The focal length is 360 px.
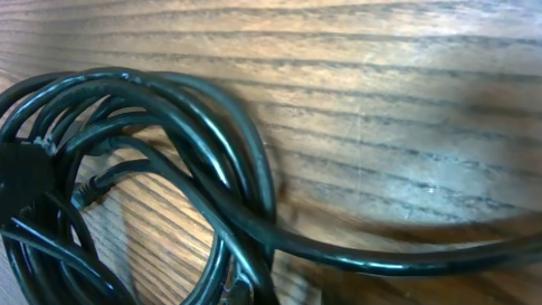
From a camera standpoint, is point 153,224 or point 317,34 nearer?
point 317,34

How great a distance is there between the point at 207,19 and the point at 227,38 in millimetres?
12

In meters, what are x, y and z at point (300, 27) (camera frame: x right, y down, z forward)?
(0.009, -0.036, 0.106)

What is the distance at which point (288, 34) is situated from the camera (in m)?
0.108

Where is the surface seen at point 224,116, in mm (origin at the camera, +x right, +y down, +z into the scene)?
(-15, -12, 121)

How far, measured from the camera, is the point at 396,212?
9.1 centimetres

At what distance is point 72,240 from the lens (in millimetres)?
147

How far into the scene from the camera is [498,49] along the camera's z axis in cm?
7.8

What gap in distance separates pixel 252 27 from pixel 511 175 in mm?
84

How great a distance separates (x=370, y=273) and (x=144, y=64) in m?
0.113

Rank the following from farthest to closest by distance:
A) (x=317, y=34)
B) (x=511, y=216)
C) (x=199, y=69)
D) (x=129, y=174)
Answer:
(x=129, y=174), (x=199, y=69), (x=317, y=34), (x=511, y=216)

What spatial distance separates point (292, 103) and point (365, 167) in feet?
0.096

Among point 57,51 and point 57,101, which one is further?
point 57,51

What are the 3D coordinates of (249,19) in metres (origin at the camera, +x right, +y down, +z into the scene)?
(-0.006, -0.042, 0.116)

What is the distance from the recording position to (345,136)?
0.324 feet

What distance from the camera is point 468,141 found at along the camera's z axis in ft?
0.268

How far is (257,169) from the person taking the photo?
0.106 metres

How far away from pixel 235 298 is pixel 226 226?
0.98 inches

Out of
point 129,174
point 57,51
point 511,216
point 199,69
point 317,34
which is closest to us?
point 511,216

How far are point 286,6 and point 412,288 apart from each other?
86 millimetres

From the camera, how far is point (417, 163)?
0.289ft

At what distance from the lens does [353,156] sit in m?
0.098

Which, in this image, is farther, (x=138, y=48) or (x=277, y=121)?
(x=138, y=48)
